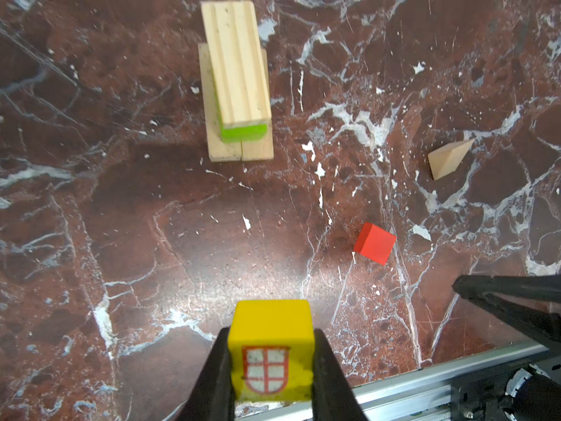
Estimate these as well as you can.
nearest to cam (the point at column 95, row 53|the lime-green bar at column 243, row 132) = the lime-green bar at column 243, row 132
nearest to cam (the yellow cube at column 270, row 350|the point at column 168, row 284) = the yellow cube at column 270, row 350
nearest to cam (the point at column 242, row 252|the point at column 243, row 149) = the point at column 243, row 149
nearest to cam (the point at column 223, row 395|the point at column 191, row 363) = the point at column 223, row 395
